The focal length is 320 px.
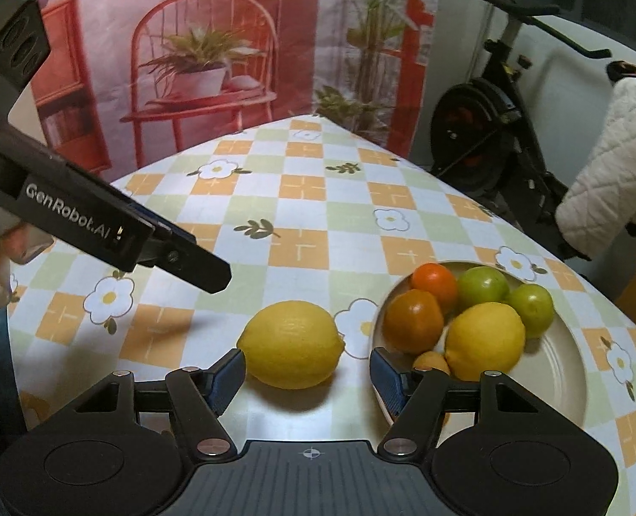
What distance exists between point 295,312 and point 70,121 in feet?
3.12

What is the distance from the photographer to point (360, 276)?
28.3 cm

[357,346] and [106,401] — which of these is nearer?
[106,401]

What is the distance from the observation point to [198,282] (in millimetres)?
146

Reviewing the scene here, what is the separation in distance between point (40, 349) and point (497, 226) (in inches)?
20.75

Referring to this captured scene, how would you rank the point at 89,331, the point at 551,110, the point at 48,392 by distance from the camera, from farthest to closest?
the point at 551,110 → the point at 89,331 → the point at 48,392

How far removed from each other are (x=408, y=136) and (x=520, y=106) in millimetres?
436

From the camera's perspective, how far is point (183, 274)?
5.42 inches

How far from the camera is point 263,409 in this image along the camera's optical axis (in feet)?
0.63

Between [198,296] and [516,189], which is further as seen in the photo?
[516,189]

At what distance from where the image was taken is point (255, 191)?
37.1 centimetres

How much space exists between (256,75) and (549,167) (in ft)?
3.73

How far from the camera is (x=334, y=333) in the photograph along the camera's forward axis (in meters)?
0.19

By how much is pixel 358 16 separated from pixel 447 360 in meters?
0.95

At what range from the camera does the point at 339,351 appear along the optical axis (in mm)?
188

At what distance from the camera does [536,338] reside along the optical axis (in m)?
0.23

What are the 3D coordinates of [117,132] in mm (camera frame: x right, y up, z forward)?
(-586, 384, 750)

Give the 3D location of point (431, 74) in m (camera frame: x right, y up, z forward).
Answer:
(0.508, 0.826, 1.184)

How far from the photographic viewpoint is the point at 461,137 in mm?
1111

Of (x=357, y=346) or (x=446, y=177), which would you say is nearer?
(x=357, y=346)

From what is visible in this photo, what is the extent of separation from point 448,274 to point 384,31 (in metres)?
0.90

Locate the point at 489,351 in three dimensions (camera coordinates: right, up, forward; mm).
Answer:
(107, -56, 170)

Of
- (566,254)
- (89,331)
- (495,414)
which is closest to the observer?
(495,414)
